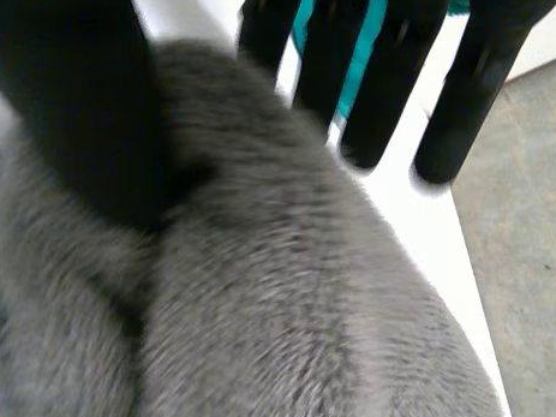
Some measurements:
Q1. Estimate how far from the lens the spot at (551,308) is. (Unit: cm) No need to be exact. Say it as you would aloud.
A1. Sixty-four centimetres.

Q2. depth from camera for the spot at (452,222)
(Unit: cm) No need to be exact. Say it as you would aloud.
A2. Seventy-three centimetres.

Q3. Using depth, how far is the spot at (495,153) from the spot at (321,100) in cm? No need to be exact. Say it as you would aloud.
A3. Seventy-six centimetres.

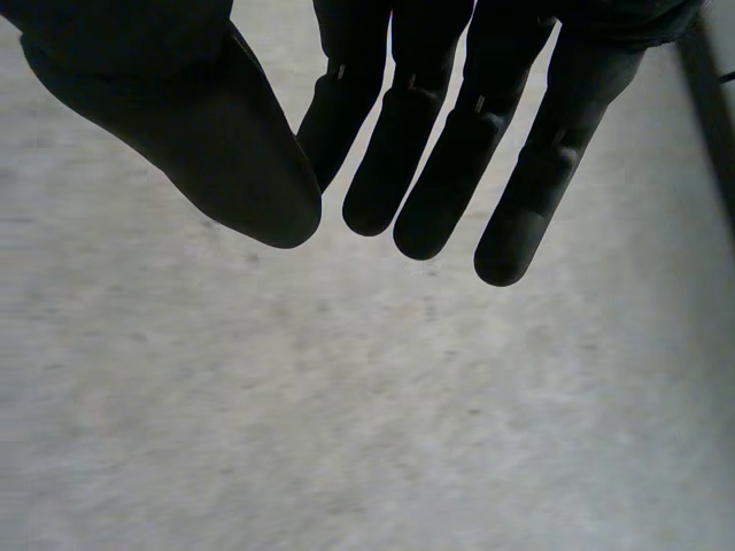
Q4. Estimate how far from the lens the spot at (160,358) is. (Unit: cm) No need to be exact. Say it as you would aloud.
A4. Forty-nine centimetres.

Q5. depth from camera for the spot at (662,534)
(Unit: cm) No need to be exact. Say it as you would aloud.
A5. Ninety-one centimetres.

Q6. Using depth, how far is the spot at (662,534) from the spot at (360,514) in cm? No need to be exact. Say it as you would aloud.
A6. Seventy-two centimetres.

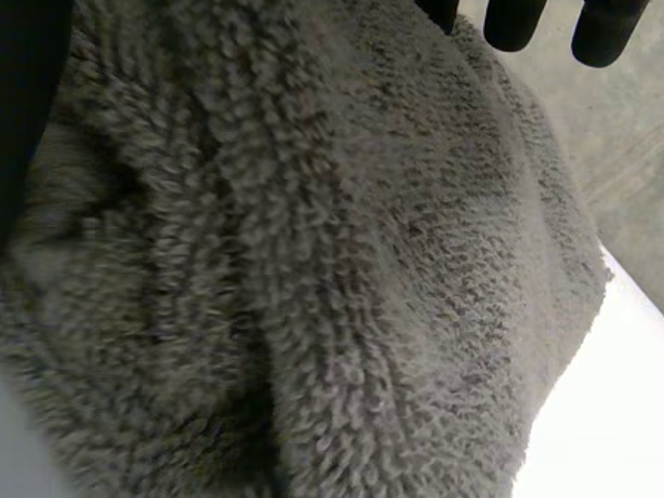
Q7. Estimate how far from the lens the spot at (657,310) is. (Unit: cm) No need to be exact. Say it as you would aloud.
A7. Sixty centimetres.

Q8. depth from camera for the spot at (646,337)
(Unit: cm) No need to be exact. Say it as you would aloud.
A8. Forty-six centimetres.

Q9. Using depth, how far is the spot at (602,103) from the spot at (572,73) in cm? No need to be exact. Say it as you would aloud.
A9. Five centimetres.

